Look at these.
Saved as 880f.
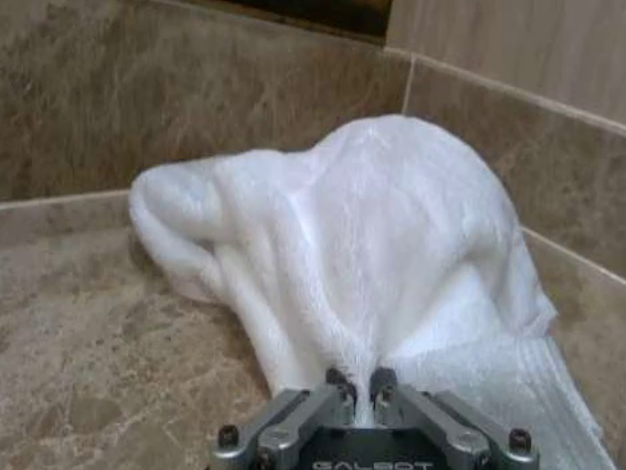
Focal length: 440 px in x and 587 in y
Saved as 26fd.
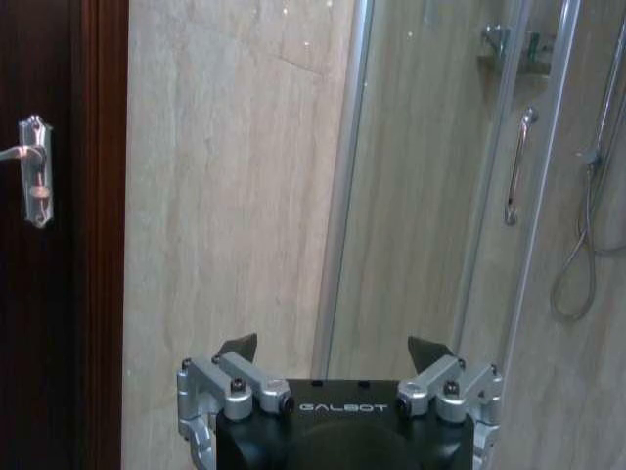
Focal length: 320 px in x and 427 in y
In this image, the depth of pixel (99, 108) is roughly 51.3 cm.
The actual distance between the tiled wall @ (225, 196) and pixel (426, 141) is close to 43.6 cm.
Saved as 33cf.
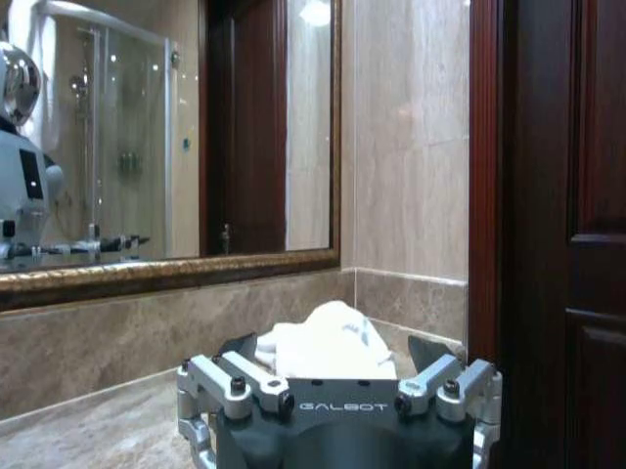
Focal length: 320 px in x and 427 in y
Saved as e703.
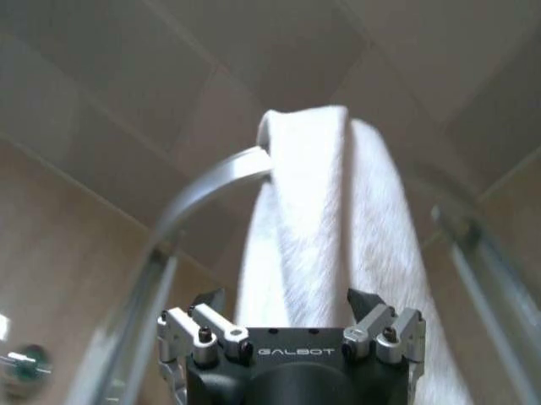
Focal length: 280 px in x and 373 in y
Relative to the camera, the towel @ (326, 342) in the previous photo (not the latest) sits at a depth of 61.6 cm.
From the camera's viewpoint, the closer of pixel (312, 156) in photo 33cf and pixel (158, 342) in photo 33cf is pixel (158, 342) in photo 33cf.
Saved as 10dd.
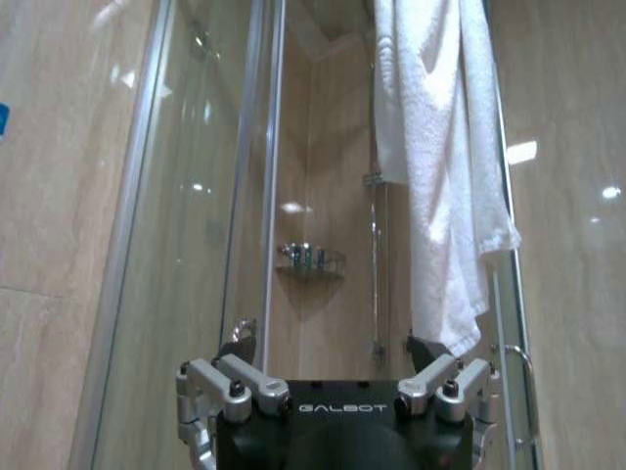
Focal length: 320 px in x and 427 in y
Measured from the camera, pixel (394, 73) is 62.1 cm away.
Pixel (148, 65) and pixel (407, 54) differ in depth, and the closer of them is pixel (407, 54).
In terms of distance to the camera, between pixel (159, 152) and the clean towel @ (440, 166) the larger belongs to pixel (159, 152).
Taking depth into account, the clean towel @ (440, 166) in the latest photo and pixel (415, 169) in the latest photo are 4.5 cm apart.
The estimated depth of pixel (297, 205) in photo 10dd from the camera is 156.4 cm.
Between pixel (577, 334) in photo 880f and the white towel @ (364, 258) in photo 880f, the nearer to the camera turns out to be the white towel @ (364, 258) in photo 880f.
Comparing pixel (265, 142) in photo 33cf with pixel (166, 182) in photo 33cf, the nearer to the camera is pixel (265, 142) in photo 33cf.
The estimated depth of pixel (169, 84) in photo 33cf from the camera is 211.0 cm.
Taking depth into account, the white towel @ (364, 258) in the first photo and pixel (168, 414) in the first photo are 10.3 cm apart.
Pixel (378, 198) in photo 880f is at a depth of 23.2 cm.
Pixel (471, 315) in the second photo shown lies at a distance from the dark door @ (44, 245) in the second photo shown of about 80.5 cm.
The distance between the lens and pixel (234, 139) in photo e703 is 86.0 cm.
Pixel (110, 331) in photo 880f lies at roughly 22.4 cm from the camera.
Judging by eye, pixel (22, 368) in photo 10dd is 63.1 cm from the camera.
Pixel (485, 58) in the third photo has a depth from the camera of 78.1 cm.
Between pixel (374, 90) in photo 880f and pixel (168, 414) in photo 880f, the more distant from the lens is pixel (374, 90) in photo 880f.
